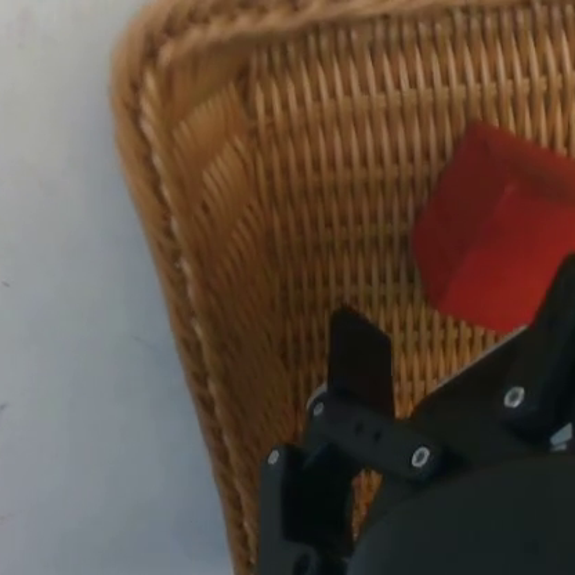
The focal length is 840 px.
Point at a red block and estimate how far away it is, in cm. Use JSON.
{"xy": [505, 245], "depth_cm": 26.4}
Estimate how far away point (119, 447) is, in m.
0.385
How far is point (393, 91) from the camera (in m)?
0.277
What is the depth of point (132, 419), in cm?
37.5
